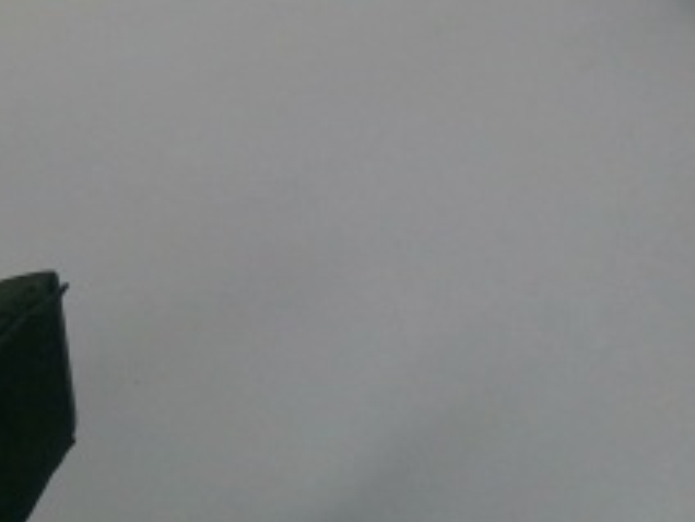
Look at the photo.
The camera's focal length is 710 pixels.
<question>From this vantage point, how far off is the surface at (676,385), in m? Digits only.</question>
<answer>0.191</answer>
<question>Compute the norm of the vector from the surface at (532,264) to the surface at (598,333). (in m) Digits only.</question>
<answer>0.030</answer>
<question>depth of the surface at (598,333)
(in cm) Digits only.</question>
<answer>20.2</answer>
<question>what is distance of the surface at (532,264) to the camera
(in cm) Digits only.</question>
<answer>22.1</answer>
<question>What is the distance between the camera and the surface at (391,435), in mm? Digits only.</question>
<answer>176</answer>
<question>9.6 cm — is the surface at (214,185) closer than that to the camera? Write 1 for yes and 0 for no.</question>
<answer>0</answer>
